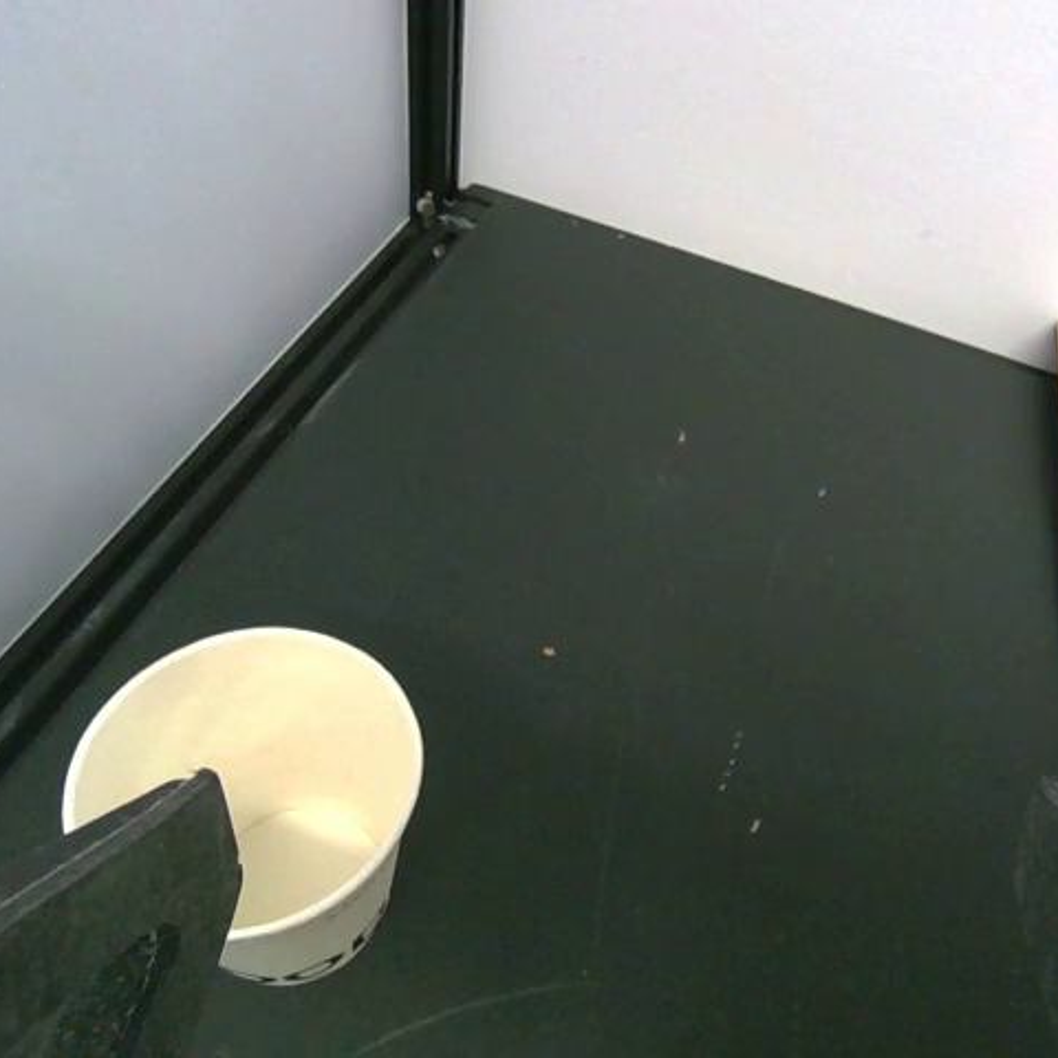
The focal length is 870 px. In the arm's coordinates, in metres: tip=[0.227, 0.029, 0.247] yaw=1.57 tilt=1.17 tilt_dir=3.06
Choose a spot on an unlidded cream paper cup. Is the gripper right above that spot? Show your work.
Unlidded cream paper cup: at (305, 728)
Where the gripper would land: below the picture
Gap right in the picture: about -0.075 m
Gap up in the picture: about 0.097 m
Picture right, in the arm's axes = (cos(yaw), sin(yaw)) = (cos(1.57), sin(1.57)) = (0.001, 1.000)
Picture up, in the arm's axes = (-sin(yaw), cos(yaw)) = (-1.000, 0.001)
Move = gap right * picture right + gap up * picture up = -0.075 * (0.001, 1.000) + 0.097 * (-1.000, 0.001) = (-0.097, -0.075) m
Goal = tip + move = (0.227, 0.029) + (-0.097, -0.075) = (0.130, -0.046) m
Length of the move = sqrt((-0.097)^2 + (-0.075)^2) = 0.123 m
Lined up (within 0.02 m)? 0.123 >= 0.02, so no
